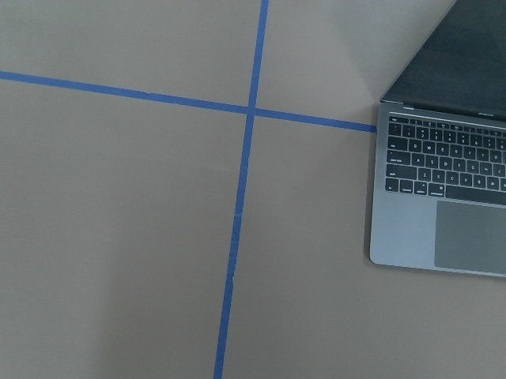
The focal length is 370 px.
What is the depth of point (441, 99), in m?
0.475
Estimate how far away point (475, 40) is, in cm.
36.5
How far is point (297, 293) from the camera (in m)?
0.456
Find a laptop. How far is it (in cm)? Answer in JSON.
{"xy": [439, 195], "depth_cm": 47.9}
